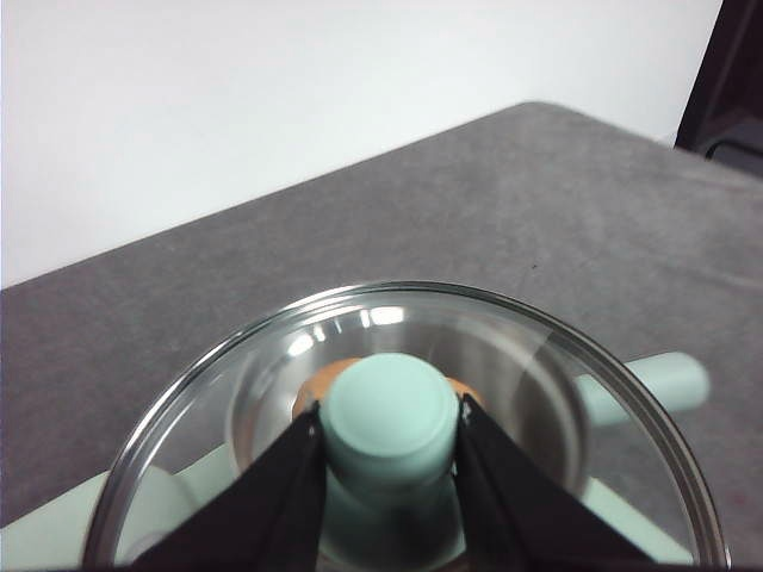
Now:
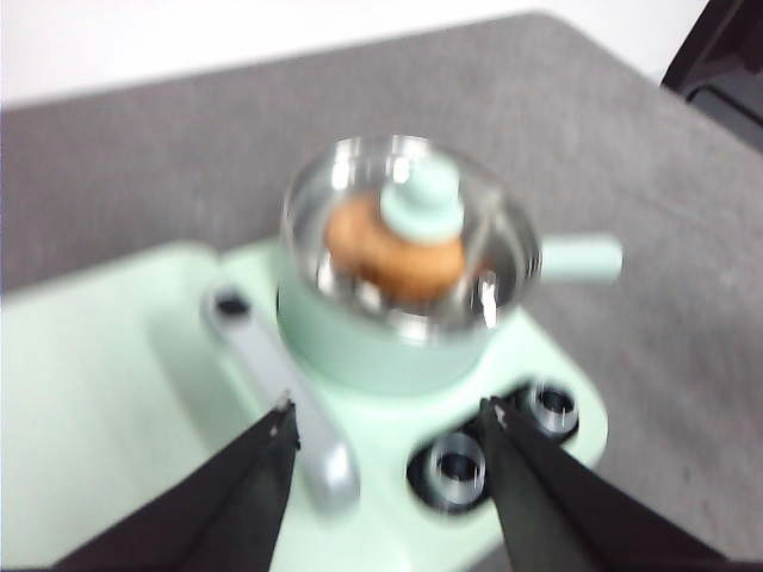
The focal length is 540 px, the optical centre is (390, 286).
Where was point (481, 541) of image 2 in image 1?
out of view
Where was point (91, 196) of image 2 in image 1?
[52, 390]
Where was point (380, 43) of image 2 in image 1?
[370, 163]
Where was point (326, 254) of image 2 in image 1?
hidden
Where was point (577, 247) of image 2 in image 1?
[641, 370]
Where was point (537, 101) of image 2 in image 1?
[547, 191]
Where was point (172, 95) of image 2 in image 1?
[151, 258]
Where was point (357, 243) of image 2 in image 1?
hidden
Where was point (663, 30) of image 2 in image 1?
[664, 95]
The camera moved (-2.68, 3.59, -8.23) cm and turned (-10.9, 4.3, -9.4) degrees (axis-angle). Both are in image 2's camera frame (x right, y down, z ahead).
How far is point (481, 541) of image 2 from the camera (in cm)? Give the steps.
Same point in image 1: out of view, so can't triangulate
Depth by eye ≈ 30.4 cm
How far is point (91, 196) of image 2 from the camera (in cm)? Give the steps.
Same point in image 1: (52, 390)
Lens distortion: small
Corrected for the turn = (52, 390) rotated by (10.9, -4.3, 9.4) degrees = (-9, 227)
Shift in x = -9 - 91 = -100 px
Pixels from centre = -9 - 390 = -399 px
Depth = (focal length × move right - pixels from centre × move ahead) / shift = (540 × (-2.68) - (-399) × (-8.23)) / (-100) = (-1447.2 - 3283.77) / (-100) = -4730.97 / (-100) = 47.3 cm
